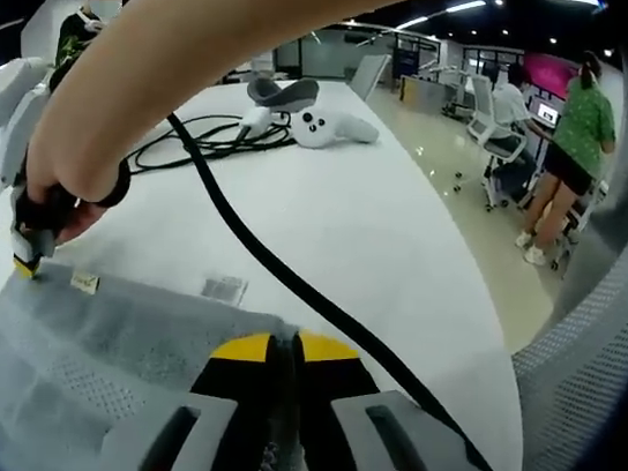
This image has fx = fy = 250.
Query: Under 86 mm from the camera, the spot at pixel (484, 327)?
Result: nope
Query: How far into the scene is the spot at pixel (455, 79), counting from the camera, in millimeters? Roughly is fine.
Result: Close to 4335 mm.
Query: The spot at pixel (410, 191) is how far from the camera, in millimeters? Roughly is fine.
Result: About 257 mm.
